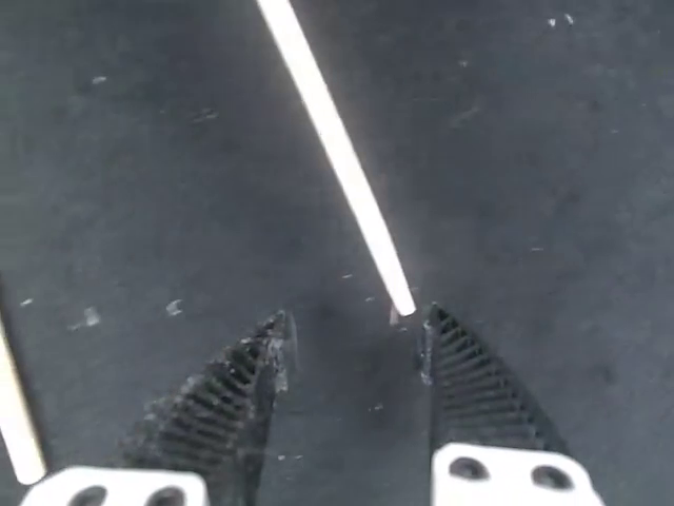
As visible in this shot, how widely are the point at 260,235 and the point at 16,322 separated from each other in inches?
2.82

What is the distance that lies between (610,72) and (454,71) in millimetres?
54

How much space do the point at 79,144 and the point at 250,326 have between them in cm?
7.0

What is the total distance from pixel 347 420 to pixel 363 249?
6.3 cm

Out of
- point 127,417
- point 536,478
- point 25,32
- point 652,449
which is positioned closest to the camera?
point 536,478

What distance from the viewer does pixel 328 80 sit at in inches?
5.28

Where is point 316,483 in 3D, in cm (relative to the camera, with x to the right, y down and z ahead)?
(-0.5, 8.5, 17.2)

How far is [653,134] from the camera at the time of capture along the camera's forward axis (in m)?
0.163

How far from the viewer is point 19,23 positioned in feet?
0.378

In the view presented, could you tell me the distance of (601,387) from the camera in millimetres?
190

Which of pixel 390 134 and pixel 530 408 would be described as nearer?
pixel 530 408

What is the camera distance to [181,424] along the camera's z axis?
0.087m

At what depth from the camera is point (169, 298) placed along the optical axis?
14.2 cm

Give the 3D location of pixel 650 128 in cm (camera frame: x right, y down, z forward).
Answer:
(10.8, -4.0, 16.2)

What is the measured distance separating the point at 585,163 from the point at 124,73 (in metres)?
0.144

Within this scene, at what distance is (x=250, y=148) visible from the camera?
0.135m

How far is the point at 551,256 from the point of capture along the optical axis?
0.550ft

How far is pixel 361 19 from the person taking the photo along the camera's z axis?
0.132 m

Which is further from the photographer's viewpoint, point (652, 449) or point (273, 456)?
point (652, 449)

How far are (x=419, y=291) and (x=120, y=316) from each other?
3.68 inches

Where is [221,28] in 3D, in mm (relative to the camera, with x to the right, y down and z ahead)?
(-28, -56, 125)

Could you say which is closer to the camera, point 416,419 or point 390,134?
point 390,134

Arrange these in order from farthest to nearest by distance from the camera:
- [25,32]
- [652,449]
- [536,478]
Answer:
[652,449], [25,32], [536,478]
